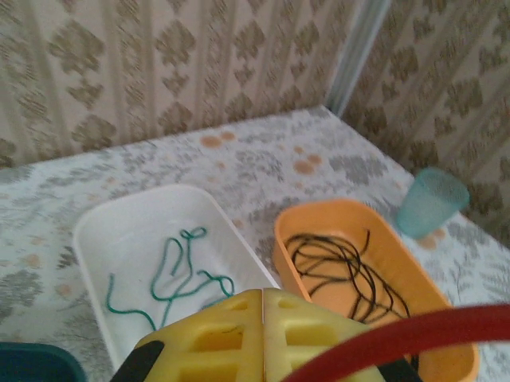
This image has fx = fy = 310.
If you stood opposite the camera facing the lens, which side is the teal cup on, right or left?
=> left
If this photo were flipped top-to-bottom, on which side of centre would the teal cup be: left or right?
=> right
